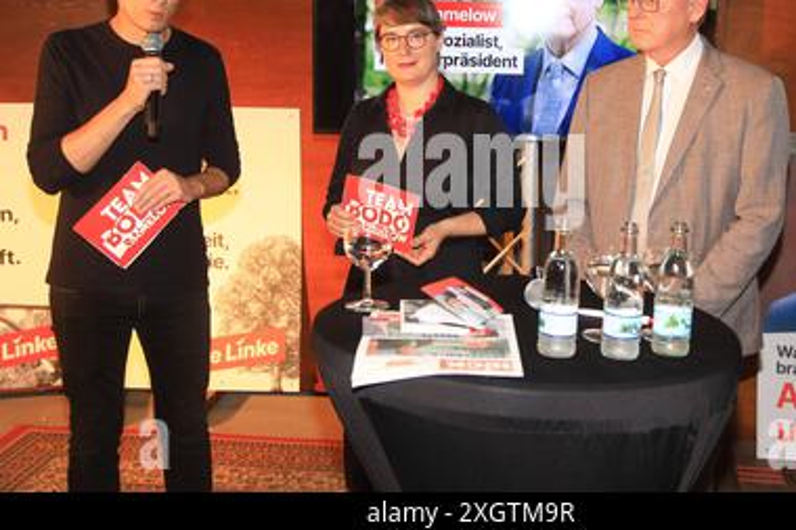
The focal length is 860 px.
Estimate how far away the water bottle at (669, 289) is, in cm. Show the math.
Edges: (679, 221), (669, 357)
True size: about 23.3 cm
Size in pixels = sqrt((679 - 669)^2 + (357 - 221)^2) = 136 px
Distance = focal length * true size / size in pixels = 860 * 23.3 / 136 = 147.3 cm
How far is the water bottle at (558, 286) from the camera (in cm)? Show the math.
Edges: (562, 229), (557, 358)
True size: about 22.3 cm
Size in pixels = sqrt((562 - 557)^2 + (358 - 229)^2) = 129 px
Distance = focal length * true size / size in pixels = 860 * 22.3 / 129 = 148.7 cm
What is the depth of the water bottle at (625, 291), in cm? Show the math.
Edges: (630, 221), (619, 360)
True size: about 23.8 cm
Size in pixels = sqrt((630 - 619)^2 + (360 - 221)^2) = 139 px
Distance = focal length * true size / size in pixels = 860 * 23.8 / 139 = 147.3 cm
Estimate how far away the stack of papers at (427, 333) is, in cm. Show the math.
Edges: (351, 368), (521, 356)
True size: about 29.6 cm
Size in pixels = sqrt((521 - 351)^2 + (368 - 356)^2) = 170 px
Distance = focal length * true size / size in pixels = 860 * 29.6 / 170 = 149.7 cm
